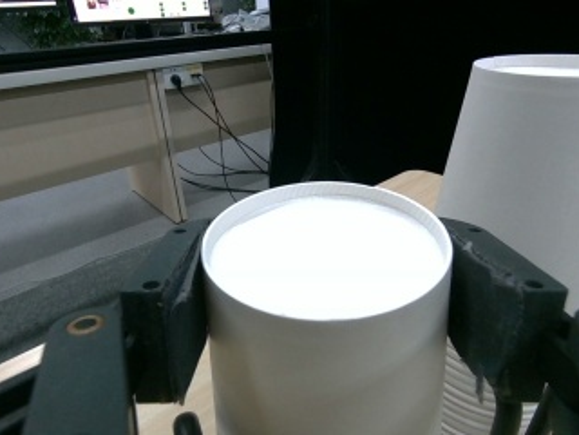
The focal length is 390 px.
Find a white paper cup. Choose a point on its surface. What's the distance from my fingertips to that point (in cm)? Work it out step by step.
Where the fingertips would meet: pixel (324, 243), depth: about 11.4 cm
White paper cup: pixel (326, 251), depth: about 8.8 cm
Forward = object depth - fingertip depth = 8.8 - 11.4 = -2.6 cm
Right of the fingertips: about -0.2 cm
Down from the fingertips: about 0.0 cm
Distance = sqrt(forward^2 + right^2 + down^2) = sqrt((-2.6)^2 + (-0.2)^2 + 0.0^2) = 2.6 cm
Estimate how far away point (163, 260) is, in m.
0.080
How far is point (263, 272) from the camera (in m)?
0.082
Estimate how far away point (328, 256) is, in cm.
8.6
